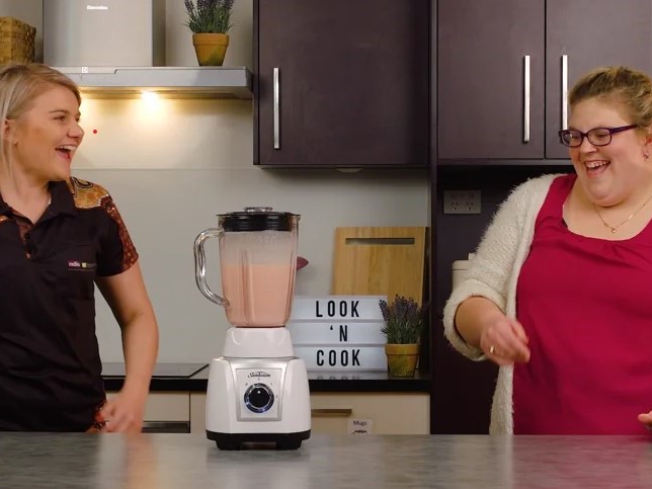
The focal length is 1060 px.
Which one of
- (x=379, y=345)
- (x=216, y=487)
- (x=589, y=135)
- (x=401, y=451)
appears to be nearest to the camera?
(x=216, y=487)

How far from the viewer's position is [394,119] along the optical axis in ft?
10.4

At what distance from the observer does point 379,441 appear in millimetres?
1468

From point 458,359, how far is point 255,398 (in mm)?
1780

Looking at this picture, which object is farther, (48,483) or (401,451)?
(401,451)

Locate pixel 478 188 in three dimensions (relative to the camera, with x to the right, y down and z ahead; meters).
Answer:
(0.49, -0.18, 3.42)

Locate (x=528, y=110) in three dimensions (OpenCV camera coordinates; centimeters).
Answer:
(58, -38, 305)

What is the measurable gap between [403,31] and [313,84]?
0.31 metres

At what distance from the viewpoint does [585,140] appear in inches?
75.9

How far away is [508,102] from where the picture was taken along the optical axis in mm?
3063

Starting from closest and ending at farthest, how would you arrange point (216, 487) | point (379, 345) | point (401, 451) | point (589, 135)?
point (216, 487) → point (401, 451) → point (589, 135) → point (379, 345)

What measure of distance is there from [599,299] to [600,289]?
0.06ft

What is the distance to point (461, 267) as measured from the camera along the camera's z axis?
313 cm

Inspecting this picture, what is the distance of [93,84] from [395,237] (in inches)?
41.1

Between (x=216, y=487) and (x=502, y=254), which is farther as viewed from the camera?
(x=502, y=254)

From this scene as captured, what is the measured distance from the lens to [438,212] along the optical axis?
11.2ft

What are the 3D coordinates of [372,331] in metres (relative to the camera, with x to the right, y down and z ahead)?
(0.14, 0.26, 3.16)

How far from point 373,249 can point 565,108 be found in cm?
75

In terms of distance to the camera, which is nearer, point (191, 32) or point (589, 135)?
point (589, 135)

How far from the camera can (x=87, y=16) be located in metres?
3.17

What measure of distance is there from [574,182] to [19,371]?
3.60 feet

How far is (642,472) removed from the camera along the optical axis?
1.26 m

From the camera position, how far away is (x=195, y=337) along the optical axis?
3.47 metres
